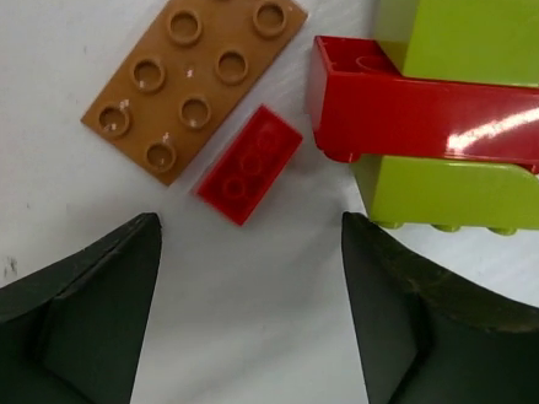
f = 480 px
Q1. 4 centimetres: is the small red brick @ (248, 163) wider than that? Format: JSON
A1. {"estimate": false}

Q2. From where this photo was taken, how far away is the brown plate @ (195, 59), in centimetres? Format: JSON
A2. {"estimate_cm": 13.1}

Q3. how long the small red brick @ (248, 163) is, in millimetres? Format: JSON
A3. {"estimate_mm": 31}

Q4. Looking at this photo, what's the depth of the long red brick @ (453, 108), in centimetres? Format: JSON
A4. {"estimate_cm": 10.7}

